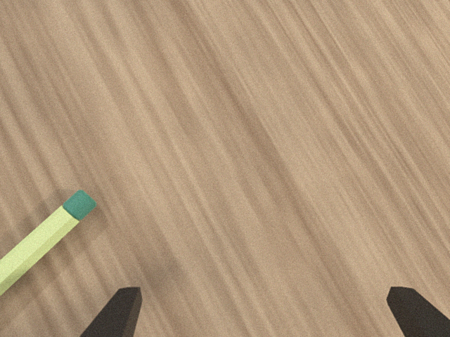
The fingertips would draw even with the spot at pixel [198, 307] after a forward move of 0.8 inches.
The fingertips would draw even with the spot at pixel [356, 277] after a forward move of 1.6 inches.
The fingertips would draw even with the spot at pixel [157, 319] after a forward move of 0.6 inches.
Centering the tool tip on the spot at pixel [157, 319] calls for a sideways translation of 1.6 inches left.
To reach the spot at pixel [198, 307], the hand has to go left.
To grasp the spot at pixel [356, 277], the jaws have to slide right.
